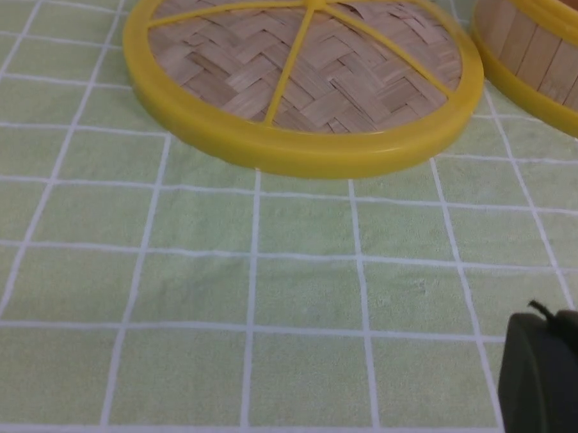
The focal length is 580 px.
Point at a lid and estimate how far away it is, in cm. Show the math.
Position in the image: (318, 54)
Edges: (126, 57), (481, 78)
Size in the image = √((481 - 126)² + (78 - 57)²) = 356 px
Physical size ≈ 21.0 cm
Depth = focal length × physical size / size in the image = 580 × 21.0 / 356 = 34.2 cm
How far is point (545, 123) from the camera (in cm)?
36.1
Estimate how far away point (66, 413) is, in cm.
19.7
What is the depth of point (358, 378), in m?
0.221
